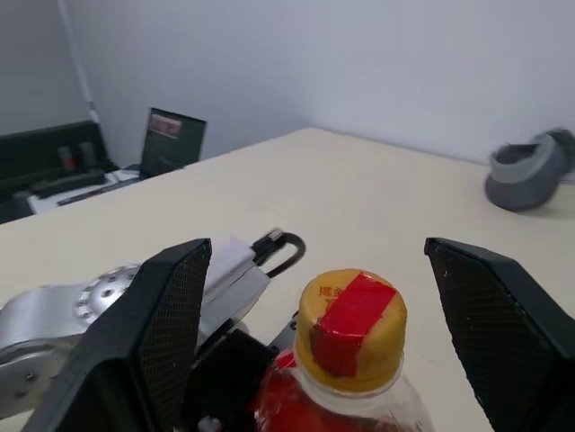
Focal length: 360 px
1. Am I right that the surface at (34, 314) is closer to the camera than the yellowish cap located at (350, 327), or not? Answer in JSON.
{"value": false}
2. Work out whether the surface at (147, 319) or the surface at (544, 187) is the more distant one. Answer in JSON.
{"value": "surface at (544, 187)"}
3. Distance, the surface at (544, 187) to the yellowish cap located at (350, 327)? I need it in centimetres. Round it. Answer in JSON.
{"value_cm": 44}
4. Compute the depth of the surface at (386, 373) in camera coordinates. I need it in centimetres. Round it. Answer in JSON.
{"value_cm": 9}
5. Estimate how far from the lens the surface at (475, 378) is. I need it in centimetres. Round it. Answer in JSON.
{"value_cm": 8}
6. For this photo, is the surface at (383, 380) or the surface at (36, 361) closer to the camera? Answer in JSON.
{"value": "surface at (383, 380)"}
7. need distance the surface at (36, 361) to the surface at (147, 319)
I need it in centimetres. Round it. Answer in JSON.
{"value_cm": 13}
